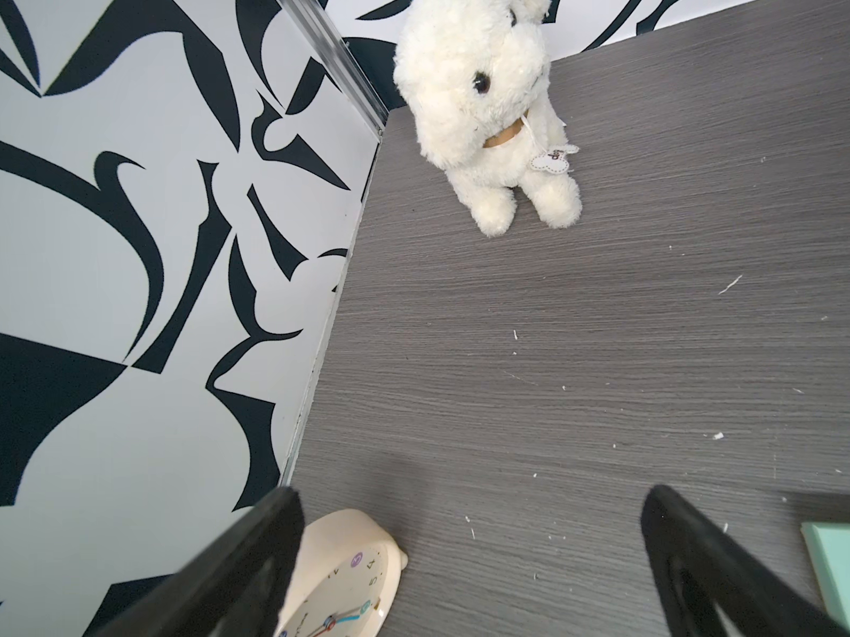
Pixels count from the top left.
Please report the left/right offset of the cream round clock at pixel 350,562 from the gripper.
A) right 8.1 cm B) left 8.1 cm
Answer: B
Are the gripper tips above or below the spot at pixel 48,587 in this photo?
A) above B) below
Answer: A
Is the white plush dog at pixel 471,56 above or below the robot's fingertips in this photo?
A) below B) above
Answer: B
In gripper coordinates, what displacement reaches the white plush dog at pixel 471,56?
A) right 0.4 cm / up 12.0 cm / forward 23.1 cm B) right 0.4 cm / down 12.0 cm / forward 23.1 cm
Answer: A
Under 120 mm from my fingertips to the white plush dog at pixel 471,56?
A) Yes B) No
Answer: B
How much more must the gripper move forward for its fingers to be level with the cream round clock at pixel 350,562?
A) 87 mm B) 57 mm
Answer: A
